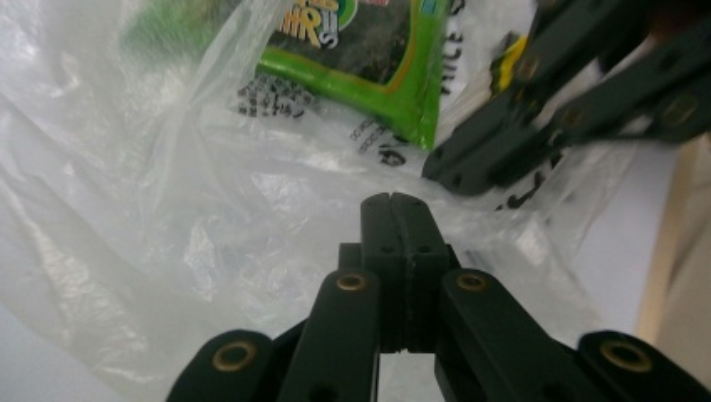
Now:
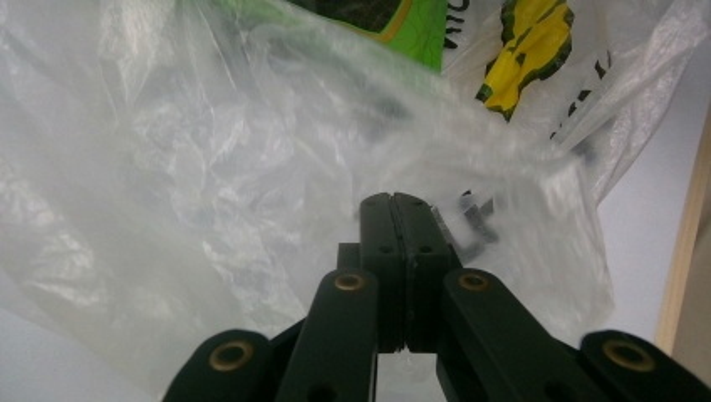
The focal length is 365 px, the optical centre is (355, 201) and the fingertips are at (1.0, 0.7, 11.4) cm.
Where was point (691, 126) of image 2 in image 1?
[662, 164]
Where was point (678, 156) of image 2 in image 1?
[649, 191]
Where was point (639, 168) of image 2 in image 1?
[615, 205]
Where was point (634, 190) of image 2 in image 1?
[609, 222]
